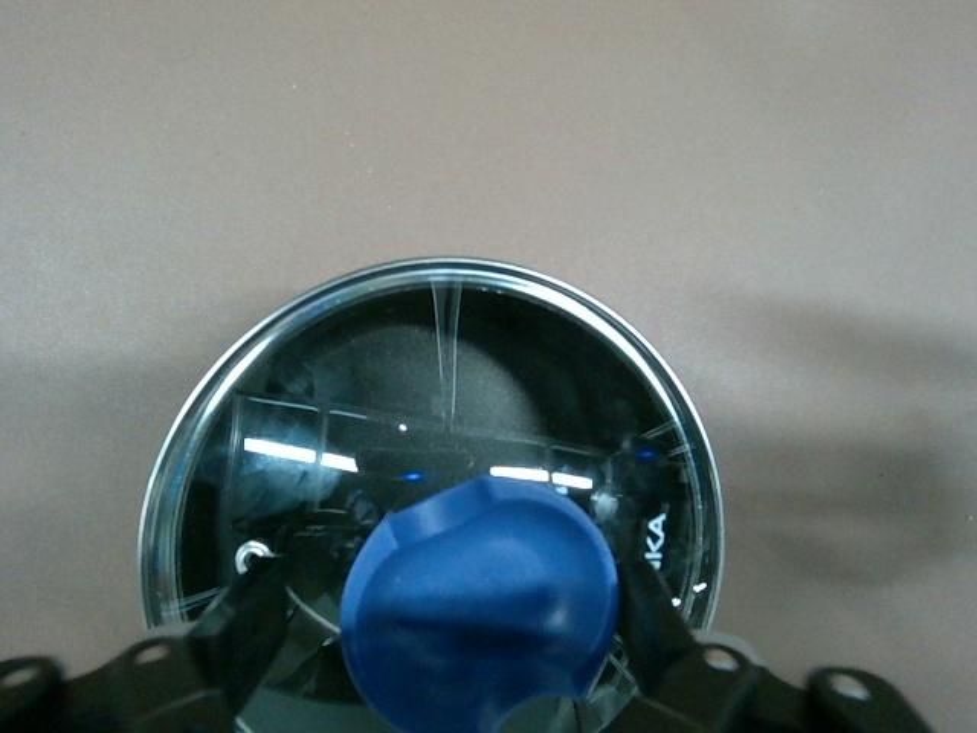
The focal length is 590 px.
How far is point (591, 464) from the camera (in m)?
0.207
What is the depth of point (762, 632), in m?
0.289
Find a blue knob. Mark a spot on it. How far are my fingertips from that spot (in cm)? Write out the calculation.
Where the fingertips would meet: pixel (456, 596), depth ≈ 16.4 cm
Blue knob: pixel (480, 607), depth ≈ 12.9 cm
Ahead = object depth - fingertip depth = 12.9 - 16.4 = -3.5 cm
Right of the fingertips ≈ 0.7 cm
Down from the fingertips ≈ -1.1 cm
Straight-line distance = sqrt(ahead^2 + right^2 + down^2) = sqrt((-3.5)^2 + 0.7^2 + (-1.1)^2) = 3.7 cm
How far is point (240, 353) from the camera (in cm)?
16.5
